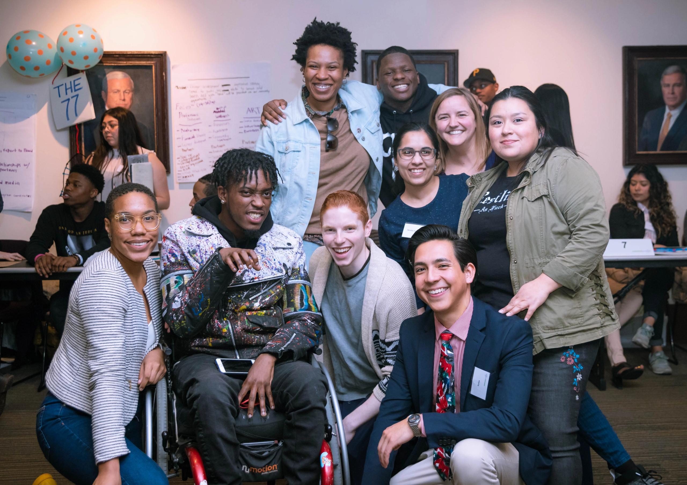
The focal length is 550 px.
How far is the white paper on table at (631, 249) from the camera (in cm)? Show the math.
Opposite edges: (603, 253), (654, 252)
Real span parallel to the image plane: about 35.5 cm
Span in pixels = sqrt((654 - 603)^2 + (253 - 252)^2) = 51 px
Distance from the camera = focal length * real span / span in pixels = 550 * 35.5 / 51 = 382.8 cm
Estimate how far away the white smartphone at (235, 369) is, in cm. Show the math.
Opposite edges: (215, 361), (253, 363)
Real span parallel to the image plane: about 12.7 cm
Span in pixels = sqrt((253 - 215)^2 + (363 - 361)^2) = 38 px
Distance from the camera = focal length * real span / span in pixels = 550 * 12.7 / 38 = 183.8 cm
